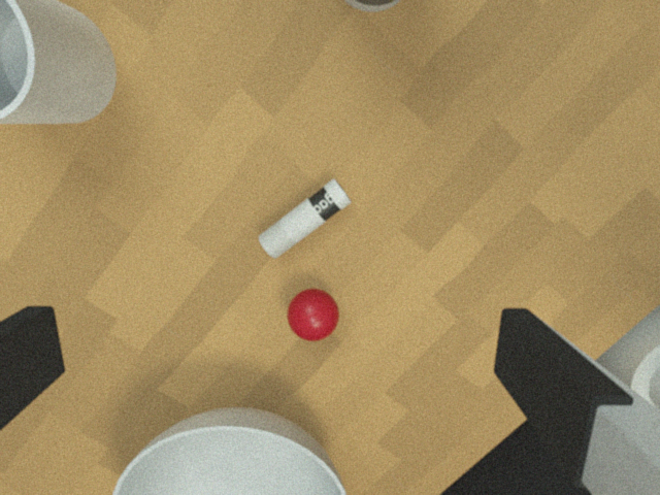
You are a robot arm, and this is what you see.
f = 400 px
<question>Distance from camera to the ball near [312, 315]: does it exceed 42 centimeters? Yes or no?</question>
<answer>No</answer>
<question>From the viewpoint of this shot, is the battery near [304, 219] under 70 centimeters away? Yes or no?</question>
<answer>Yes</answer>
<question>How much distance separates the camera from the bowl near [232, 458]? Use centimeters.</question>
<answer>36.5 centimeters</answer>
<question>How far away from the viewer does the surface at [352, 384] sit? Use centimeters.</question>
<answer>34.9 centimeters</answer>
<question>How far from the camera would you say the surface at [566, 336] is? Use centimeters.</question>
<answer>33.9 centimeters</answer>
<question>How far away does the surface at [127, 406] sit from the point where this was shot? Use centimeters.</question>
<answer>35.1 centimeters</answer>
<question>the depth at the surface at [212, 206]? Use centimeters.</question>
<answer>30.0 centimeters</answer>
